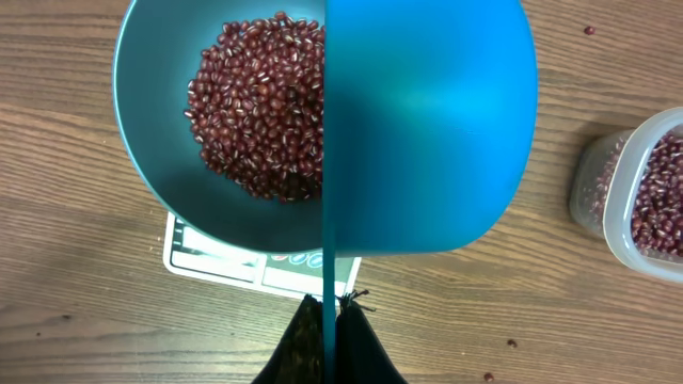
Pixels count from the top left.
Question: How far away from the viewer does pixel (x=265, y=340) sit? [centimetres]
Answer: 30.1

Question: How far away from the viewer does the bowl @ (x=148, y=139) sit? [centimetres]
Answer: 18.6

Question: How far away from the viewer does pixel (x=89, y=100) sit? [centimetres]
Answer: 26.3

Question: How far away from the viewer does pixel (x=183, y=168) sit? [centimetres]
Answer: 20.4

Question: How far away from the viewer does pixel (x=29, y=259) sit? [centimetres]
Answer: 27.8

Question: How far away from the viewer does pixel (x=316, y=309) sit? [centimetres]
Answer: 8.2

